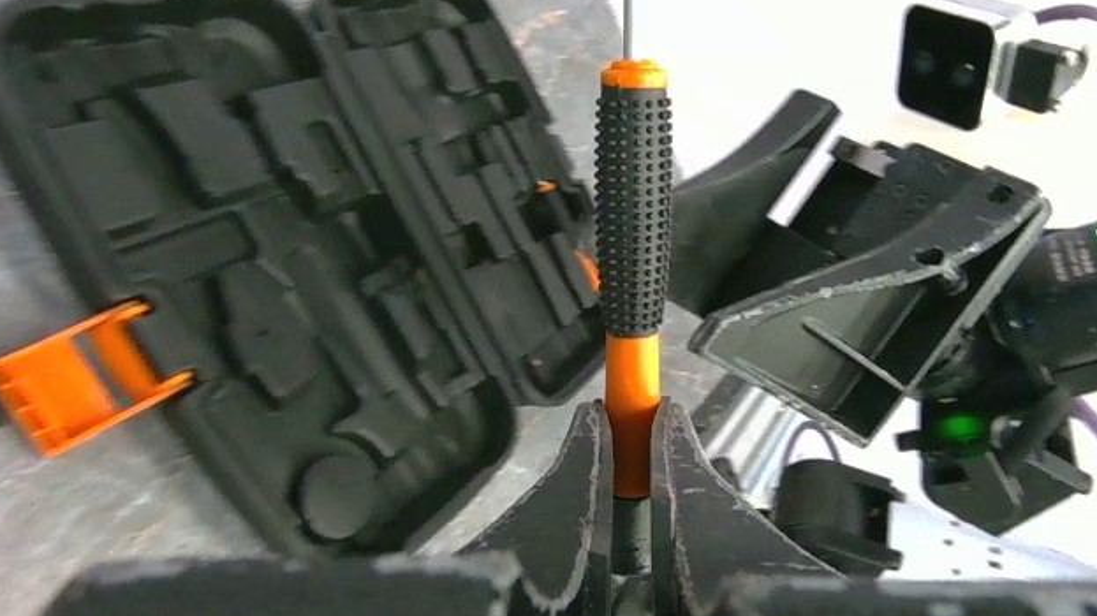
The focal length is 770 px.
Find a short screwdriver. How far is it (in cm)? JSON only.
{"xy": [636, 168], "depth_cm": 12.2}
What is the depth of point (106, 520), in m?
0.269
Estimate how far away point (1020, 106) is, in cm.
27.3
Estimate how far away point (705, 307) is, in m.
0.305
